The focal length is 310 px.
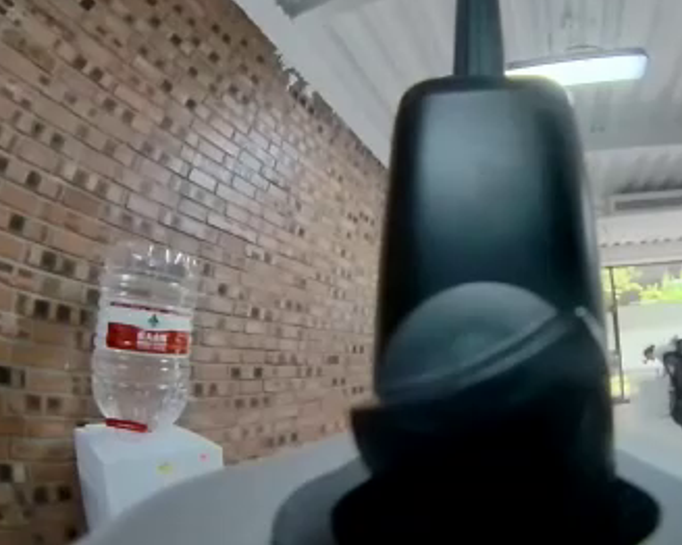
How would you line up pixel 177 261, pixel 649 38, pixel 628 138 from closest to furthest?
pixel 177 261 < pixel 649 38 < pixel 628 138

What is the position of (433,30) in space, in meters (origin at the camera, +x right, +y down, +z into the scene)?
(0.378, -1.267, 1.342)

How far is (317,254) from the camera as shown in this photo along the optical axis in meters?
1.528

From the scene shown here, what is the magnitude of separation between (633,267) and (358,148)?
378.4 centimetres

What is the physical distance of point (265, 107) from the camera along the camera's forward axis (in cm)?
128.0

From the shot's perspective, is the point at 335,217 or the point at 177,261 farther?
the point at 335,217

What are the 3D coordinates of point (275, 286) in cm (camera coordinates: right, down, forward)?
(-26.4, 5.4, 133.6)

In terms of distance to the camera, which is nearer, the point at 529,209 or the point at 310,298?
the point at 529,209

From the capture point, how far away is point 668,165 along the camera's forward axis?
4.978 ft

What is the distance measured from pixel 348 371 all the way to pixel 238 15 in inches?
65.94

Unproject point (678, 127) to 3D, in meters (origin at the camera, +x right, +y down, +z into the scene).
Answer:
(2.152, -1.030, 1.148)

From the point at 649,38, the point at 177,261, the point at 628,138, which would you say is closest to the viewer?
the point at 177,261

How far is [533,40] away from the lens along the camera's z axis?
1.187 meters

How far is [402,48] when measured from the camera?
1.506 metres

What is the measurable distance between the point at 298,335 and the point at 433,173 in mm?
1397

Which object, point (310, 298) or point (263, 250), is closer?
point (263, 250)

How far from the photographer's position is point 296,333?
4.600 ft

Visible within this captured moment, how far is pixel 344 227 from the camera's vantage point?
1685 millimetres

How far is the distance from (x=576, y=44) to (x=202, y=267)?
6.579 ft

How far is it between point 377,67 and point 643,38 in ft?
4.990

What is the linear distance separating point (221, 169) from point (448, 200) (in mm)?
1226

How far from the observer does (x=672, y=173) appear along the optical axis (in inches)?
61.90

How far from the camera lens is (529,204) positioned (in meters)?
0.051
